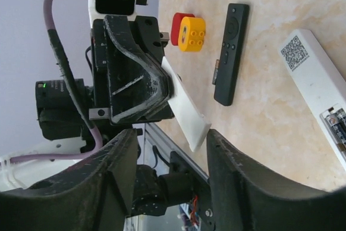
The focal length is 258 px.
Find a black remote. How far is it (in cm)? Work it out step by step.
Position in the image: (231, 52)
Edges: (220, 103), (239, 3)
Size in pixels = √((239 - 220)² + (103 - 3)²) = 102 px
Physical size ≈ 14.9 cm
Distance = focal length · physical size / size in pixels = 258 · 14.9 / 102 = 37.7 cm
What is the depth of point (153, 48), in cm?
22.1
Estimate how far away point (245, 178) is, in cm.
7.8
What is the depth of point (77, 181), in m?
0.07
